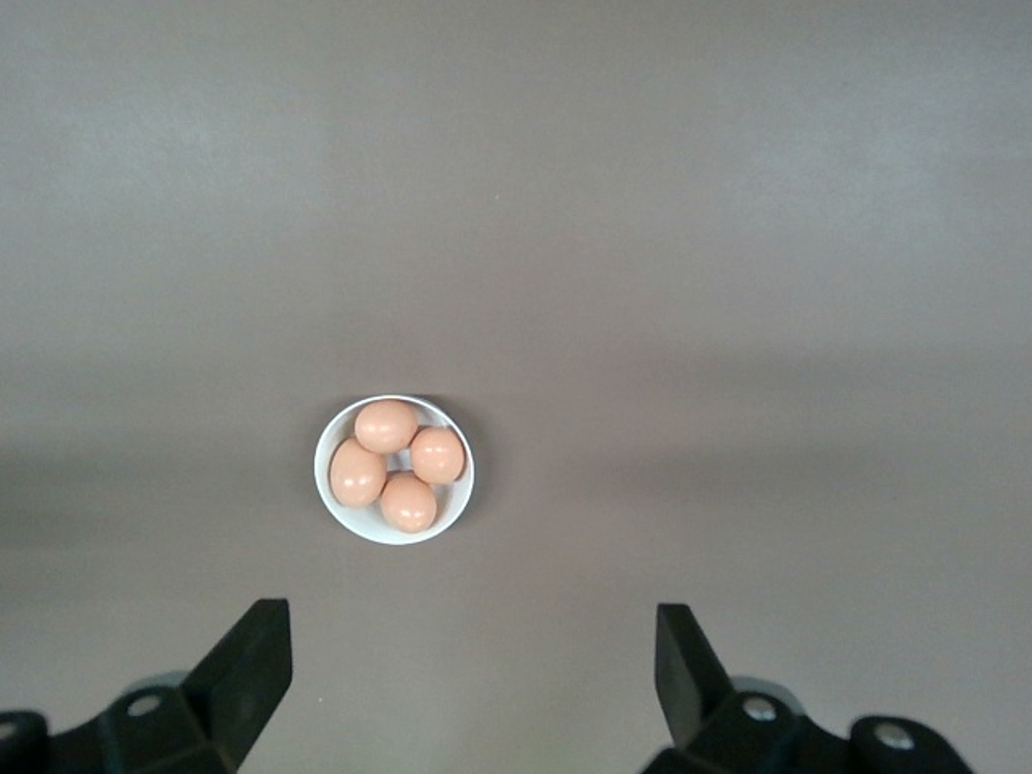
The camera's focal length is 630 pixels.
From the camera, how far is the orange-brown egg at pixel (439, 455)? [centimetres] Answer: 46.6
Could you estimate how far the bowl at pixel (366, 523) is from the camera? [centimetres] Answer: 48.6
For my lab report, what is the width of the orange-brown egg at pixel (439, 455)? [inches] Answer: 1.5
